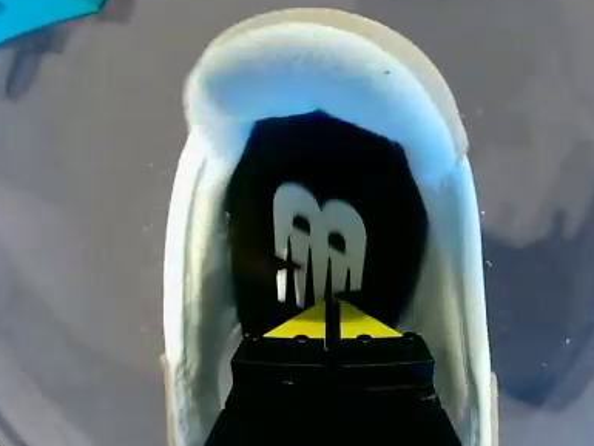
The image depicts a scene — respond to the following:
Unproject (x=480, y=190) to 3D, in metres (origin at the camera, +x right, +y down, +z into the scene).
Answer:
(0.093, -0.015, 0.146)

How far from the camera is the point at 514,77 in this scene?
13.6 centimetres

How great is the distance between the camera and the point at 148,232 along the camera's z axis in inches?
6.79

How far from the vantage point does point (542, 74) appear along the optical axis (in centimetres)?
13.3

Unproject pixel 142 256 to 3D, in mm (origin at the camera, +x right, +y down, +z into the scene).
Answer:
(-90, 22, 175)

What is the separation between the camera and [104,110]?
172mm

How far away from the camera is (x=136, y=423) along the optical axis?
19.1cm

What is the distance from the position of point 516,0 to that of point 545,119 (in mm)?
80

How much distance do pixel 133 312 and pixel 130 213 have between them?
61mm

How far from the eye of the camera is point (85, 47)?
0.565ft

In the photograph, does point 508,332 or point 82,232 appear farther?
point 82,232

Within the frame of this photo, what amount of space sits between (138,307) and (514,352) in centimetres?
22.5

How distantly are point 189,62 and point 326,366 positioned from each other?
16.7 cm

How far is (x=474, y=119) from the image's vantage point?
0.143 meters

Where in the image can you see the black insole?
(323, 190)

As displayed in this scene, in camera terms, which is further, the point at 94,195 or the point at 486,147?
the point at 94,195

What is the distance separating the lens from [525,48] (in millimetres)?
133

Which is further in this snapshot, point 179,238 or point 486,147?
point 486,147
